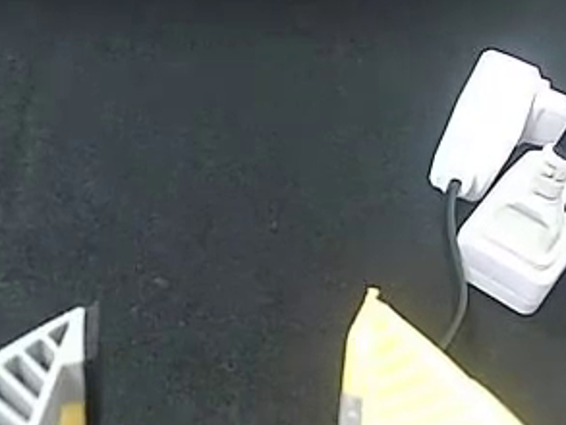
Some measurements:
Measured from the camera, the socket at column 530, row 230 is 27 centimetres away.
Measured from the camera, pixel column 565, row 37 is 38 centimetres away.
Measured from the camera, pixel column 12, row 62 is 32 centimetres away.
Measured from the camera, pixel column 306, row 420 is 24 centimetres away.
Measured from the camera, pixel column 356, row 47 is 36 centimetres away.
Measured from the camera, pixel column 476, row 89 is 31 centimetres away.
